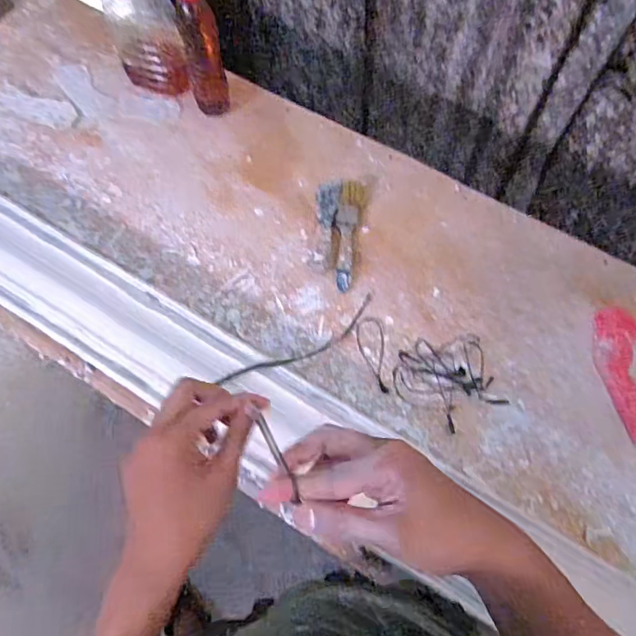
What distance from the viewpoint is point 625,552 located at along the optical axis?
25.14 inches

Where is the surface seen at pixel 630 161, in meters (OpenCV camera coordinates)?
(0.712, -0.356, 1.150)

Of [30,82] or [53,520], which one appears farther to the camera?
[53,520]

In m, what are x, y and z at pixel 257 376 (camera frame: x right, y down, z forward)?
(-0.080, 0.077, 0.666)

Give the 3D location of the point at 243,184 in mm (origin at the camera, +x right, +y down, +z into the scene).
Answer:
(-127, -229, 866)

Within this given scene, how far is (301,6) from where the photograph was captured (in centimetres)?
135.9

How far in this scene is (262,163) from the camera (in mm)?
878

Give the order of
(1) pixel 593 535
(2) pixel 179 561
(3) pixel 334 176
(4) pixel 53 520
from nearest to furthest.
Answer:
(2) pixel 179 561 → (1) pixel 593 535 → (3) pixel 334 176 → (4) pixel 53 520

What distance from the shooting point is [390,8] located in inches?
47.83

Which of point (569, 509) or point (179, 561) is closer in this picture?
point (179, 561)

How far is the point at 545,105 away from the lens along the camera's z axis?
45.01 inches

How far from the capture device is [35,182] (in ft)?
2.780

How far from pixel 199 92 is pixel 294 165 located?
0.196m

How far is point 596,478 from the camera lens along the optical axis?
2.217 feet

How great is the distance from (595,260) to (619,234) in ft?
2.227

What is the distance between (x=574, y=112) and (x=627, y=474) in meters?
0.816

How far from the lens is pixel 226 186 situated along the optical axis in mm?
867

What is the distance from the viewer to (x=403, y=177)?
2.873 ft

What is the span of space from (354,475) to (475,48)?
116.0cm

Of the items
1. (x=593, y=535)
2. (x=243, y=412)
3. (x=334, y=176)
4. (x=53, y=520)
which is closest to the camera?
(x=243, y=412)

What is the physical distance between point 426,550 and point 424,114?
130.4 cm

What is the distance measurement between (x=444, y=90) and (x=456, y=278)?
2.446ft

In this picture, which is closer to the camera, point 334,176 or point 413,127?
point 334,176
